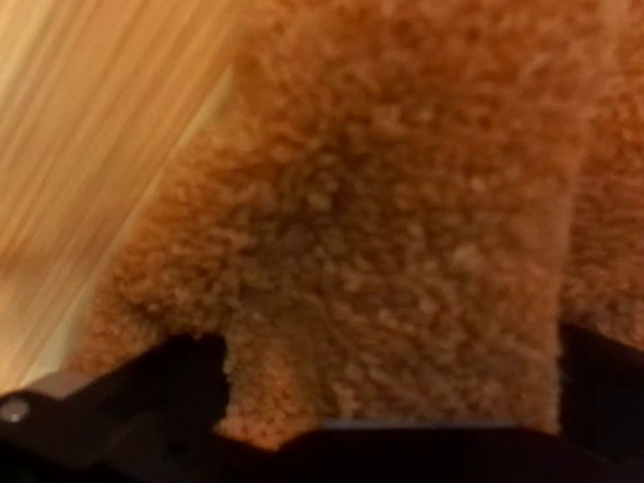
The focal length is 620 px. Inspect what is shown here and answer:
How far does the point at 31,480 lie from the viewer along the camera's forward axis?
0.082 meters

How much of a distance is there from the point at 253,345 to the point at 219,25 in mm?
59

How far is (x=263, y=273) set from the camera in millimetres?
112

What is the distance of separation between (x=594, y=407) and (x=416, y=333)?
0.103 feet

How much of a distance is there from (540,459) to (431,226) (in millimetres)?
37

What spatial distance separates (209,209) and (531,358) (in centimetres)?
6.1

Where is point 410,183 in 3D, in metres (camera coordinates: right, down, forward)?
(0.014, -0.009, 0.102)

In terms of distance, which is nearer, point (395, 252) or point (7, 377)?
point (395, 252)

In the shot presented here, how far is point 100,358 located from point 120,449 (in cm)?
4.4

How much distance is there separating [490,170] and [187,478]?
0.064m

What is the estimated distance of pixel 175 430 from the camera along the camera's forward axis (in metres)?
0.085

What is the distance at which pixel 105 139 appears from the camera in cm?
11.1

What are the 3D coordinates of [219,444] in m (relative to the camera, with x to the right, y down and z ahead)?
(-0.014, 0.027, 0.082)

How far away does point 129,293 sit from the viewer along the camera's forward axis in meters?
0.117

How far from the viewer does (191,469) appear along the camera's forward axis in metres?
0.077

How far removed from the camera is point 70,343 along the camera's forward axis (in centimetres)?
13.2

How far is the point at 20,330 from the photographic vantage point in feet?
0.423

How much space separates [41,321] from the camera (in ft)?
0.421

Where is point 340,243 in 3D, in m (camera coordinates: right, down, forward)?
(0.003, 0.000, 0.108)

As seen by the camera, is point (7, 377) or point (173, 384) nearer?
point (173, 384)
